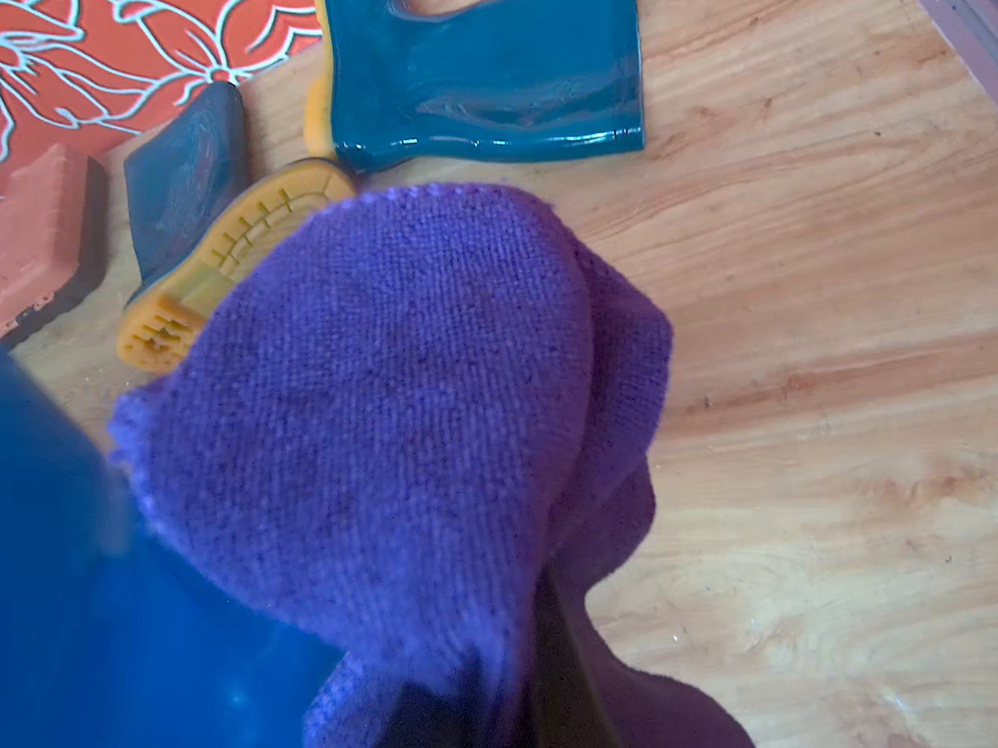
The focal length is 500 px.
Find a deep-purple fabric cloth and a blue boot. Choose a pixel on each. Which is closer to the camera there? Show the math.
Deep-purple fabric cloth: pixel (386, 447), depth ≈ 6.7 cm
Blue boot: pixel (509, 79), depth ≈ 39.2 cm
Comparison: 6.7 < 39.2
Closer: deep-purple fabric cloth
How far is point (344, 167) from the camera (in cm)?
40.4
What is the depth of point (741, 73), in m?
0.34
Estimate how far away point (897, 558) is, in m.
0.23
